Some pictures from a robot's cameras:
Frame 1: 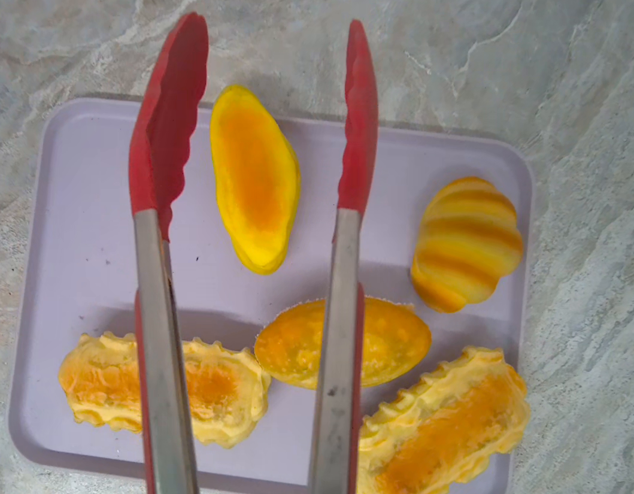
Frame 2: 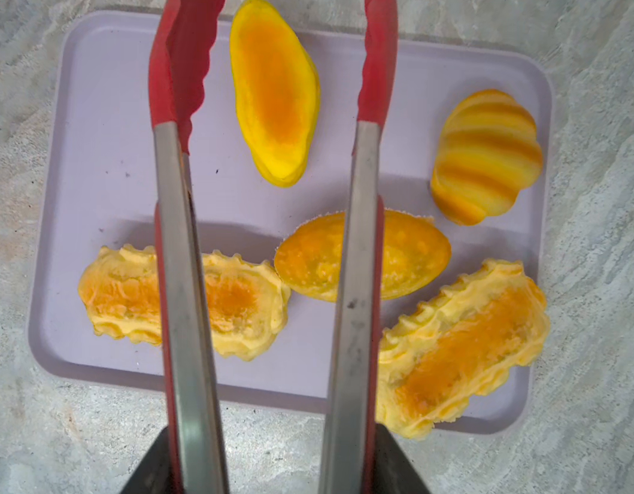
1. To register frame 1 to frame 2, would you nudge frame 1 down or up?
up
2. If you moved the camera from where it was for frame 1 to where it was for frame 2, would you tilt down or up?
down
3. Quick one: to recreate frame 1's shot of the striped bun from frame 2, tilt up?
yes
